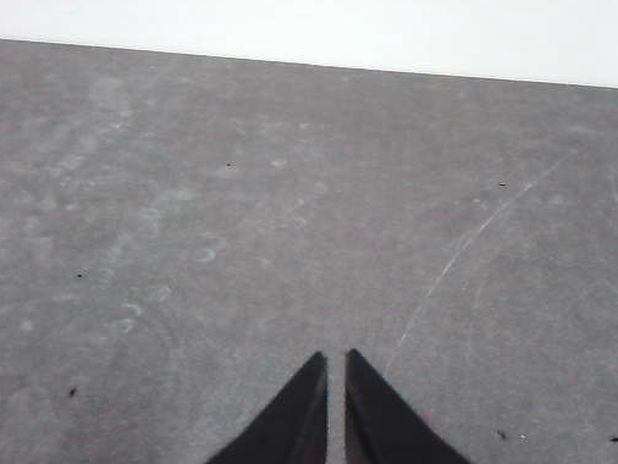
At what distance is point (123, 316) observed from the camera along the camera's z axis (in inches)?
11.74

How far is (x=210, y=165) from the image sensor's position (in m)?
0.45

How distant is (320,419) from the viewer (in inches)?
3.97

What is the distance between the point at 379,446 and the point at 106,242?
0.31 m

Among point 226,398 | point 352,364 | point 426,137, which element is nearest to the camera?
point 352,364

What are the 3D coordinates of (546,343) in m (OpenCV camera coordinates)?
(0.130, 0.061, 0.296)

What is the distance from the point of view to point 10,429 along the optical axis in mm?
238

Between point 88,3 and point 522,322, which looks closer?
point 522,322

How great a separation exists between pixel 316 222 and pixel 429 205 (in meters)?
0.09

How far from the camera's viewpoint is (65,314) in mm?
297

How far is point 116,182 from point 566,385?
1.078 ft

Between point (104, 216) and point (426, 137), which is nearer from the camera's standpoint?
point (104, 216)

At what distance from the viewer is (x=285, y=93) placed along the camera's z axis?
1.971ft

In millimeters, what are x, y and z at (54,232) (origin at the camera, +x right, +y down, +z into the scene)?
(-162, 0, 360)

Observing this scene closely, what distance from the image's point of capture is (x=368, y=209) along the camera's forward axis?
40.5 cm

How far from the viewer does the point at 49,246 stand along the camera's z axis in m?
0.35

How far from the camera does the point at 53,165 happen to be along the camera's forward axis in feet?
1.42

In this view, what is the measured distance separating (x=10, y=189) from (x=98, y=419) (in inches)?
8.90

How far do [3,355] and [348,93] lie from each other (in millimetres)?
446

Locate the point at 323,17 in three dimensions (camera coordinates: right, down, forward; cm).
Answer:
(1.7, -25.2, 65.2)

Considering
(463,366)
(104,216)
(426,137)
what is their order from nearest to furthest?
(463,366) < (104,216) < (426,137)

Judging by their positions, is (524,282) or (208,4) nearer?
(524,282)

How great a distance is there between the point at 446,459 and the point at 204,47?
26.66 inches
